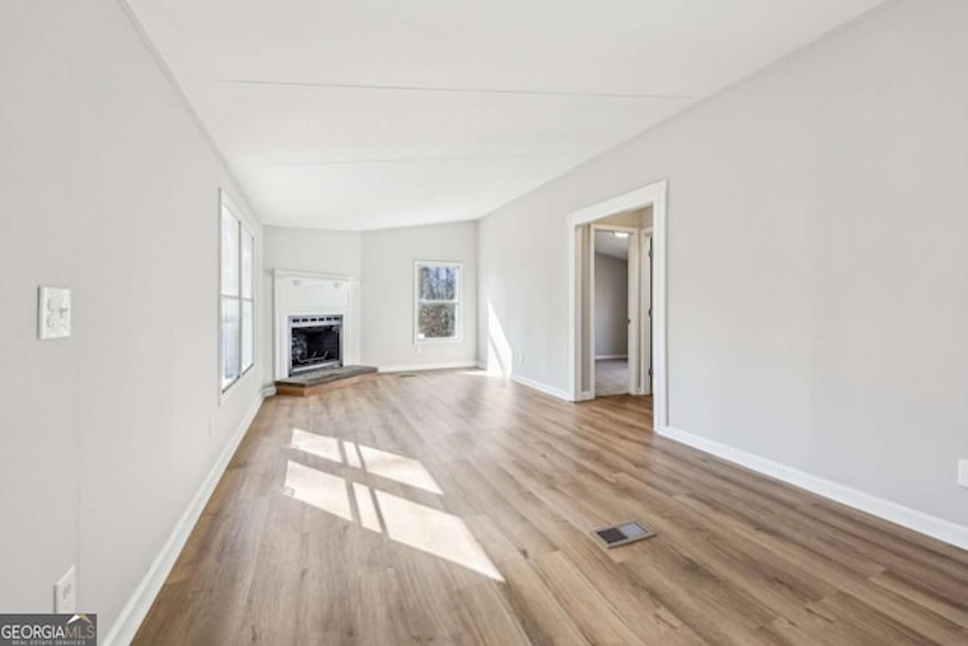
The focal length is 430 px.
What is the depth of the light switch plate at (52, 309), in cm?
107.0
